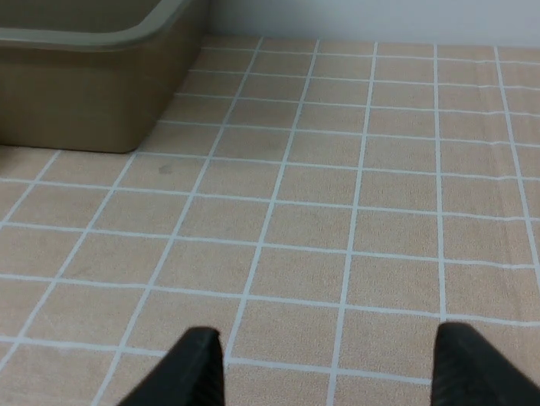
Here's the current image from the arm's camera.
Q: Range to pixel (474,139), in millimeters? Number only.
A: 456
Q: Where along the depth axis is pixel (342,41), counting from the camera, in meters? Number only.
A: 0.588
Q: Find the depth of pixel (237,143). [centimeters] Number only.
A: 45.9
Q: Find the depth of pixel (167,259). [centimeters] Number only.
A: 36.7
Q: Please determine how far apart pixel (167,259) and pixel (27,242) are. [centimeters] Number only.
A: 7.8
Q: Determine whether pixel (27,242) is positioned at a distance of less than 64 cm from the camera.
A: Yes
